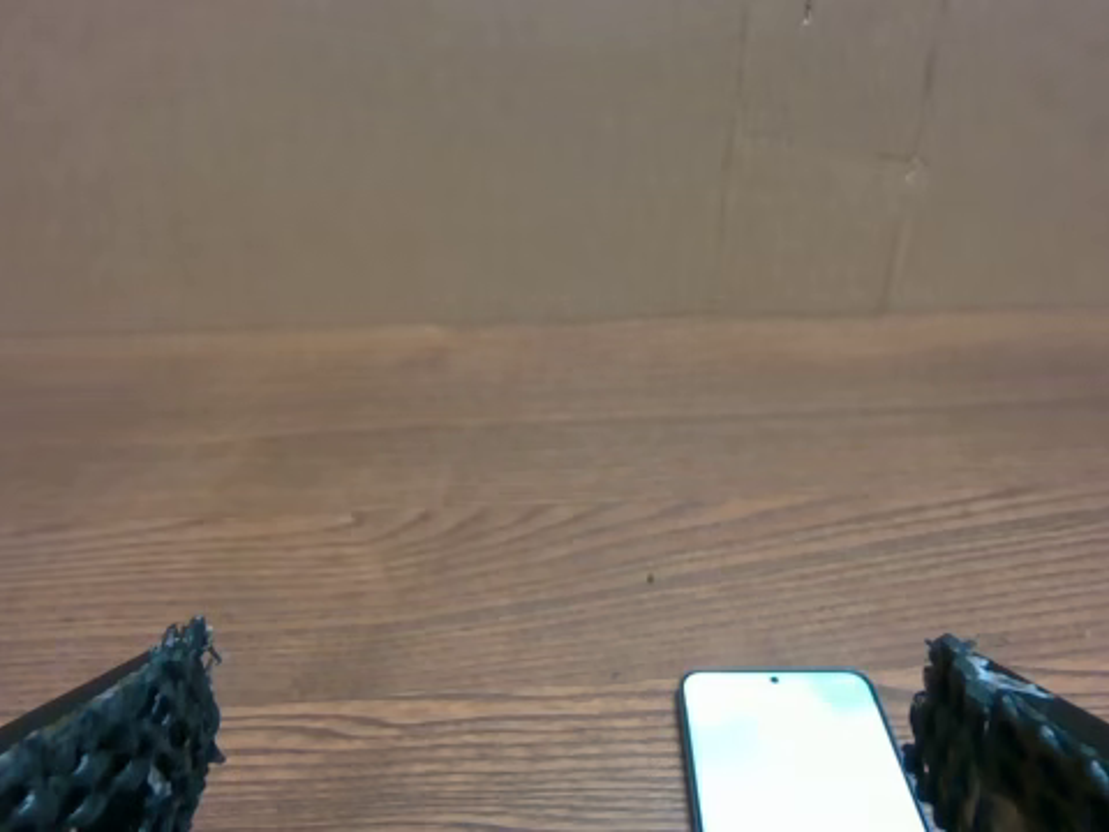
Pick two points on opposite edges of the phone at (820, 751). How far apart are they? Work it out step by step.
Real size ≈ 7.6 cm
Edges: (687, 751), (895, 751)
Apparent size = 895 − 687 = 208 px
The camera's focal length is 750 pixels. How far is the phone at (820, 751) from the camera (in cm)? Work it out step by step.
Depth = focal length × real size ÷ apparent size = 750 × 7.6 ÷ 208 = 27.4 cm
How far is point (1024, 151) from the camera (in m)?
0.583
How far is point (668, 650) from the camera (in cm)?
31.7
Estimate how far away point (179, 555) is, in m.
0.374
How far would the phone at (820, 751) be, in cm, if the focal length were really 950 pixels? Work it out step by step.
Depth = focal length × real size ÷ apparent size = 950 × 7.6 ÷ 208 = 34.7 cm
